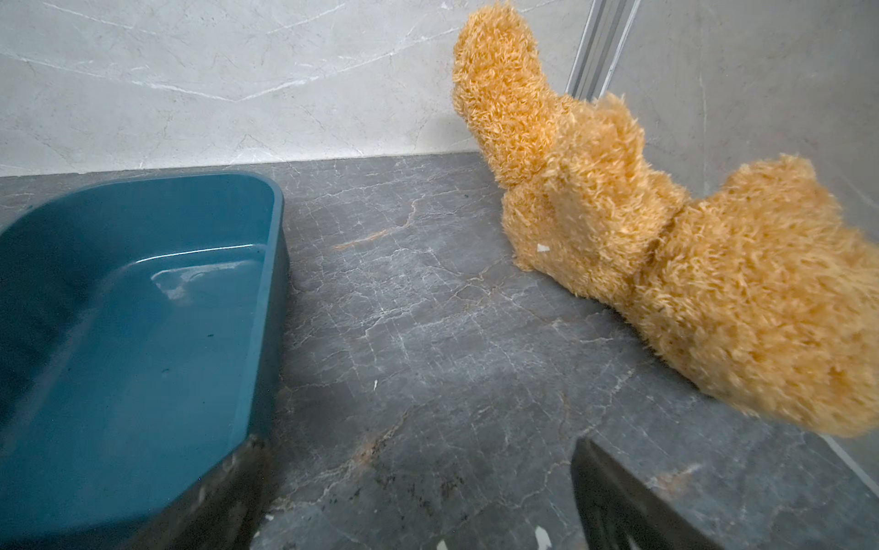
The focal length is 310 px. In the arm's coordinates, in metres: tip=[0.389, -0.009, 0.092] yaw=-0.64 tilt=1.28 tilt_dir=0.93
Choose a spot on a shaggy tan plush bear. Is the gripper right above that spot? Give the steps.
Shaggy tan plush bear: at (665, 262)
Where the gripper would land: (420, 516)
Offset right in the picture ≈ 0.135 m
Offset up in the picture ≈ 0.098 m
Picture right, in the arm's axes = (cos(yaw), sin(yaw)) = (cos(-0.64), sin(-0.64)) = (0.802, -0.597)
Picture up, in the arm's axes = (-sin(yaw), cos(yaw)) = (0.597, 0.802)
Move = offset right × picture right + offset up × picture up = 0.135 × (0.802, -0.597) + 0.098 × (0.597, 0.802) = (0.167, -0.002) m
Target = tip + move = (0.389, -0.009) + (0.167, -0.002) = (0.556, -0.011) m
Distance to move = √(0.167² + (-0.002)²) = 0.167 m
Lined up (within 0.02 m)? 0.167 ≥ 0.02, so no
